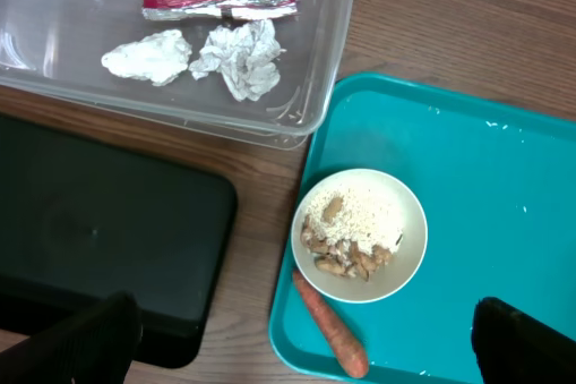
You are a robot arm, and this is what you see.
Q1. I need the gripper to get closer to the orange carrot. In the image, should it go down or up?
A1. Down

Q2. From the orange carrot, is the gripper toward the right or left edge of the image?
A2. Left

